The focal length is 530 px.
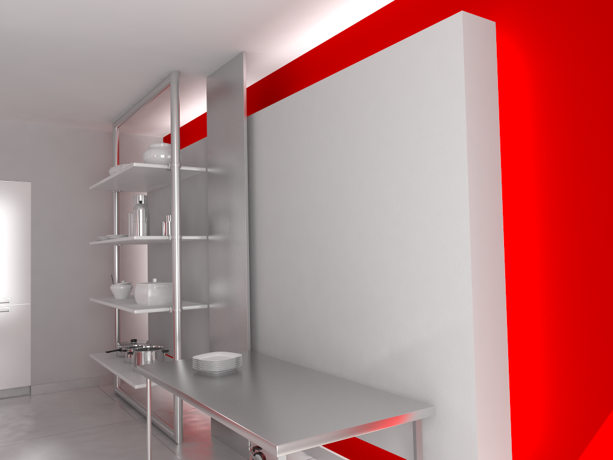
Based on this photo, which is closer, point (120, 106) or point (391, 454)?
point (391, 454)

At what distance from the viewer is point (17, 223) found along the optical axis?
16.5 ft

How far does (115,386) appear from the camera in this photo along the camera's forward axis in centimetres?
502

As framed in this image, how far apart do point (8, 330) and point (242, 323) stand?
2.85m

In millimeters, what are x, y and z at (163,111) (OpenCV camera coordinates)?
(-1302, -1074, 4822)

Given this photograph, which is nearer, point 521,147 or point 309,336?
point 521,147

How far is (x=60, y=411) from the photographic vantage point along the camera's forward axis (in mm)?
4468

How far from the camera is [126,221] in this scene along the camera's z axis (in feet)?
18.4

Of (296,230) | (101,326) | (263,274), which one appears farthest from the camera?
(101,326)

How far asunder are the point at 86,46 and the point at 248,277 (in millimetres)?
1755

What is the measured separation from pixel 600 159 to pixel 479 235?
19.3 inches

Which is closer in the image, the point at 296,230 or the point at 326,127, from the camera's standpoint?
the point at 326,127

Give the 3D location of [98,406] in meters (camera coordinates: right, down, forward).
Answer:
(-1.80, 1.53, 4.59)

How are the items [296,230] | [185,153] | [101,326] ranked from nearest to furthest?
1. [296,230]
2. [185,153]
3. [101,326]

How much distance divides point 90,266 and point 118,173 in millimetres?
1756

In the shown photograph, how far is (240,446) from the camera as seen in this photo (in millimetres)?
3411

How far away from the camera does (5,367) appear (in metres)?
4.93

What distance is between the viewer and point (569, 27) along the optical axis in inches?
78.3

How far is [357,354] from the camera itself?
2.55m

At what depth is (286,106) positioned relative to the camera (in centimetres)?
310

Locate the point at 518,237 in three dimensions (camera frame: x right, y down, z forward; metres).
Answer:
(0.86, 0.03, 2.16)

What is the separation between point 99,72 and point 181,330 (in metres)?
1.92

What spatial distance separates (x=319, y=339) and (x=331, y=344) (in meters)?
0.11
